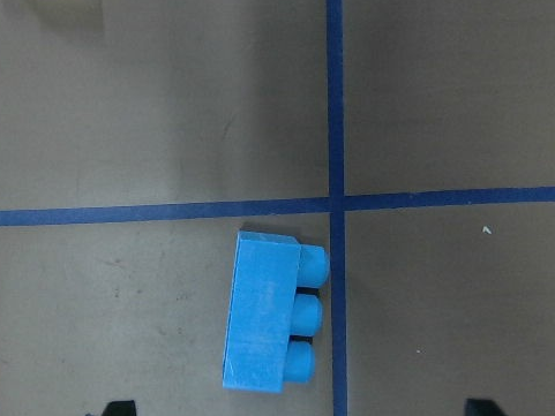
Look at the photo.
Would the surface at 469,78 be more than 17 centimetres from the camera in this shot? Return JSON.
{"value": true}
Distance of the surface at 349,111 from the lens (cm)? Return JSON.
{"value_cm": 33.3}
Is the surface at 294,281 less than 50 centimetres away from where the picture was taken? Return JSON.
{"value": true}
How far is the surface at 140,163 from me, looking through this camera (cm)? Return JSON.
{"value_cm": 32.8}
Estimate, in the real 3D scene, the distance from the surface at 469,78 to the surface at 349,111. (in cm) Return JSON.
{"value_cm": 7.7}
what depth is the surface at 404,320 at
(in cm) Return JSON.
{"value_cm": 35.8}
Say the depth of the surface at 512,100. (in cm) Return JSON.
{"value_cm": 34.1}
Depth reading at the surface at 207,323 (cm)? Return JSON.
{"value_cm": 34.9}
